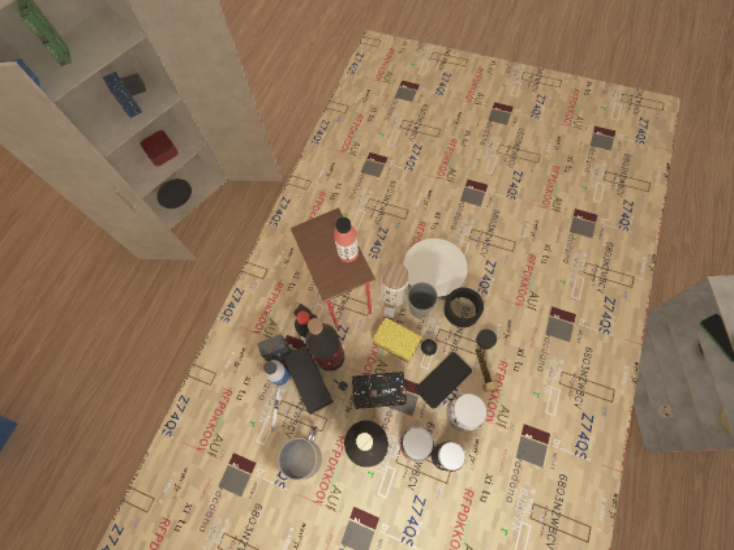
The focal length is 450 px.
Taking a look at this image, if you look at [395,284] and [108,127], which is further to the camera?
[108,127]

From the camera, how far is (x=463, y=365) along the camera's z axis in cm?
116.8

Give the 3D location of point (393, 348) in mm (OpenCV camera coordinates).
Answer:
(67, 191, 1159)

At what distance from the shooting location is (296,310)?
1.206 metres

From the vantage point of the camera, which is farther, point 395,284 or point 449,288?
point 449,288

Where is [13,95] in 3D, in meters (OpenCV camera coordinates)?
(-1.030, -0.522, 1.270)

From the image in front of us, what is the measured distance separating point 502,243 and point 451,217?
0.544 ft

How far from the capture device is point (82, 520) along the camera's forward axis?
1.864m

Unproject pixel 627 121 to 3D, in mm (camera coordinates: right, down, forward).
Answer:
(834, -489, 1460)

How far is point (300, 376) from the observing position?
1.135 metres

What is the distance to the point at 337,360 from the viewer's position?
3.628 feet

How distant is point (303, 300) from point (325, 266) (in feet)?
0.979

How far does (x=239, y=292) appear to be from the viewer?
4.196 feet

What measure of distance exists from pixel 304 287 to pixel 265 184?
138.8cm

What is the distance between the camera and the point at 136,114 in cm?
189.5

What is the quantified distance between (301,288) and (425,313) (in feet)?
1.186

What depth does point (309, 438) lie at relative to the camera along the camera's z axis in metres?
1.045

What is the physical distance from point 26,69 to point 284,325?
1.303 meters

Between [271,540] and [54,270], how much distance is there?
80.66 inches

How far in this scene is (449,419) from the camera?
109.3cm
